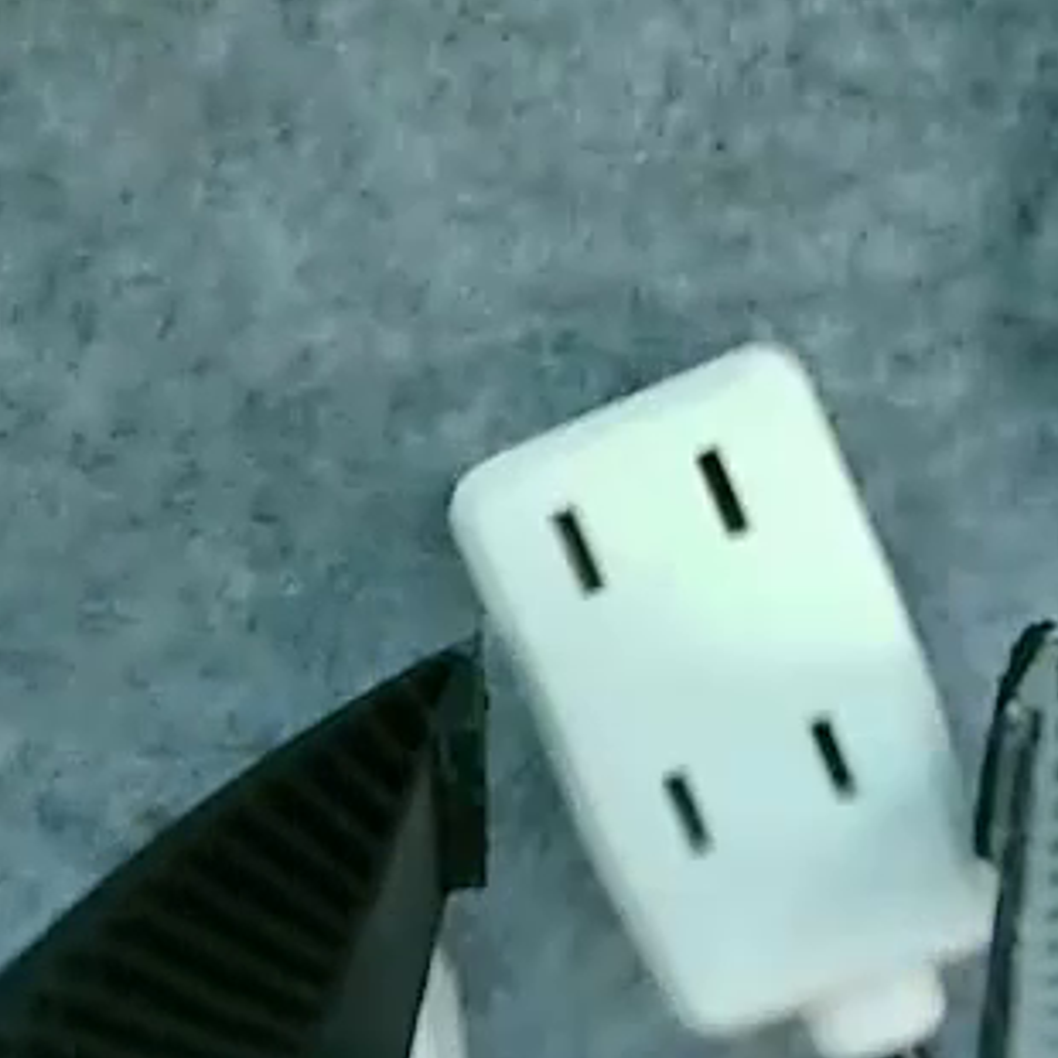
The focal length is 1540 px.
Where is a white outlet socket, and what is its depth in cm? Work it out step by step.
Position in the image: (670, 585)
Endpoints: (607, 408), (885, 1057)
Apparent size = sqrt((885 - 607)^2 + (1057 - 408)^2) = 706 px
Actual size: about 5.9 cm
Distance = focal length * actual size / apparent size = 1540 * 5.9 / 706 = 12.9 cm
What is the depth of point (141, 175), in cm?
14.3
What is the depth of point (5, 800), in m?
0.150
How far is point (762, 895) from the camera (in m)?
0.123
